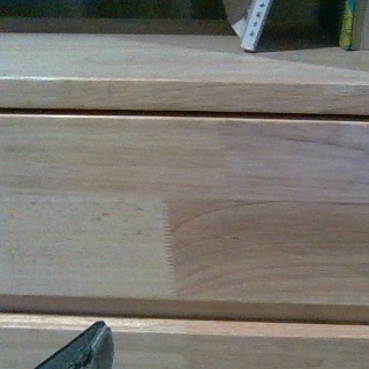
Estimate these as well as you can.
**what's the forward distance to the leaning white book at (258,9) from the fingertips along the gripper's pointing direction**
28.2 cm forward.

